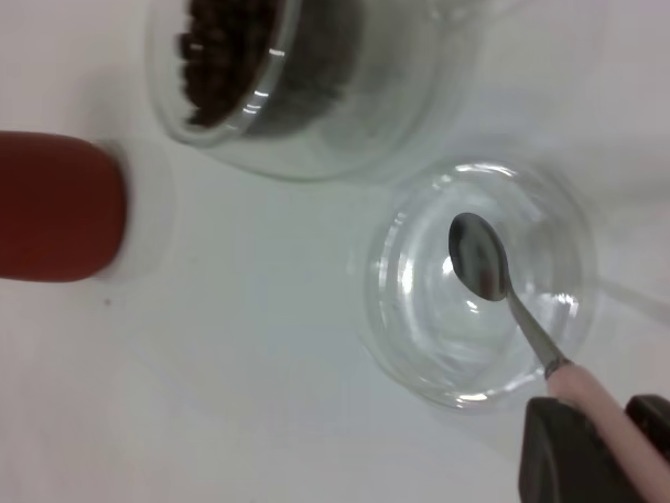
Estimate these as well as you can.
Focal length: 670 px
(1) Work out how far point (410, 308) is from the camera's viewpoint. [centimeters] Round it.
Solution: 26 cm
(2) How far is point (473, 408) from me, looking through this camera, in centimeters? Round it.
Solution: 23 cm
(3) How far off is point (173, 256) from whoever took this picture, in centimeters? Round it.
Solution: 38 cm
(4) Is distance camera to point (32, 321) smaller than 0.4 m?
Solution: No
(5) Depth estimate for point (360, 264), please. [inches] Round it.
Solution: 11 in
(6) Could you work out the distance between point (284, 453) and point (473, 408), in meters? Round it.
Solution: 0.11 m
